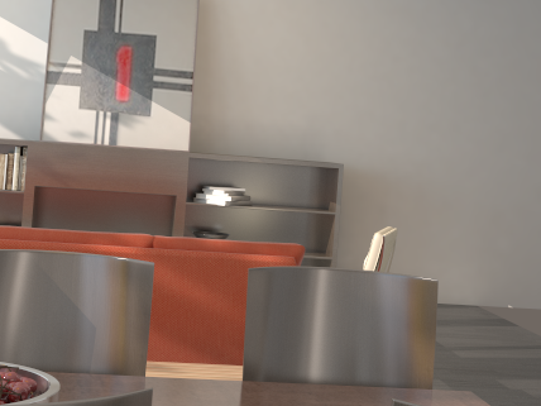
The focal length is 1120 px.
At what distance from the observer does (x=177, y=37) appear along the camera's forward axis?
30.3 ft

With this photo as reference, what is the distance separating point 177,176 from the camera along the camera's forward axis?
8826 millimetres

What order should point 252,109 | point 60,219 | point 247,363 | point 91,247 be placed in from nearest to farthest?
1. point 247,363
2. point 91,247
3. point 60,219
4. point 252,109

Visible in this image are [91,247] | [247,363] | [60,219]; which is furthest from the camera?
[60,219]

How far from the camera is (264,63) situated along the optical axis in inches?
376

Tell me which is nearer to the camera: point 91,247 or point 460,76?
point 91,247

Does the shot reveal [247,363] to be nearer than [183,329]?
Yes

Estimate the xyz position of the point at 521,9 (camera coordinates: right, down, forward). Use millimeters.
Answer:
(2219, -1710, 9819)

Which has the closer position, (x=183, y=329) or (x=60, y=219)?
(x=183, y=329)

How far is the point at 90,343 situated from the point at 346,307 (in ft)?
2.12

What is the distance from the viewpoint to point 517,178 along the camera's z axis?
9908 millimetres

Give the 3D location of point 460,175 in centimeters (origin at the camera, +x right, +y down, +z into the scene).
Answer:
(167, -25, 984)

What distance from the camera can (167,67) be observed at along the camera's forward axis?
30.2 feet

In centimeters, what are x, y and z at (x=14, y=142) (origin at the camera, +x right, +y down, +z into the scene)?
(-197, -47, 864)

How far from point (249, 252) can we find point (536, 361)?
10.7 ft

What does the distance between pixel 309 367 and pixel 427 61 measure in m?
7.22

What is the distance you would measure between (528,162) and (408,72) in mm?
1345

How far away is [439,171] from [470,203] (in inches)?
15.8

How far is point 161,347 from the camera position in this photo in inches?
188

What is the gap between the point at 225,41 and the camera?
31.1 ft

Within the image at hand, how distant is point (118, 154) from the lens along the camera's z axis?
345 inches

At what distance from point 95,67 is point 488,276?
3867mm

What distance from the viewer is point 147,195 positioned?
881 centimetres
